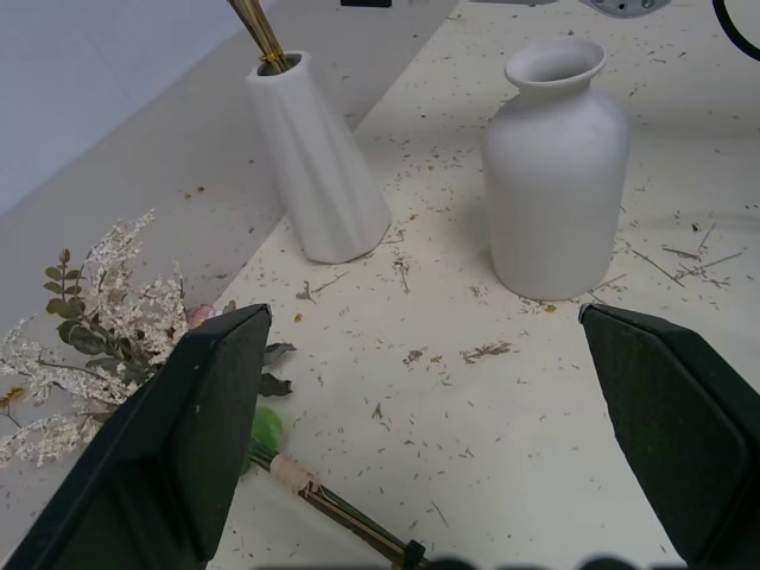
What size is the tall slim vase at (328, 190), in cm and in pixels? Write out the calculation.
Actual size ≈ 13.5 cm
Opposite edges: (276, 75), (358, 255)
Apparent size = √((358 − 276)² + (255 − 75)²) = 198 px
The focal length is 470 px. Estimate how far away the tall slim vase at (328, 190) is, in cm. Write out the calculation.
Depth = focal length × actual size ÷ apparent size = 470 × 13.5 ÷ 198 = 32.0 cm
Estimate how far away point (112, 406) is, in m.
0.235
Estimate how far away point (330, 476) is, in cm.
25.3
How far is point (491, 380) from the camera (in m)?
0.268
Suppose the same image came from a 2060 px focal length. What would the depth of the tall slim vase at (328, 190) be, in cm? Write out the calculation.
Depth = focal length × actual size ÷ apparent size = 2060 × 13.5 ÷ 198 = 140.5 cm
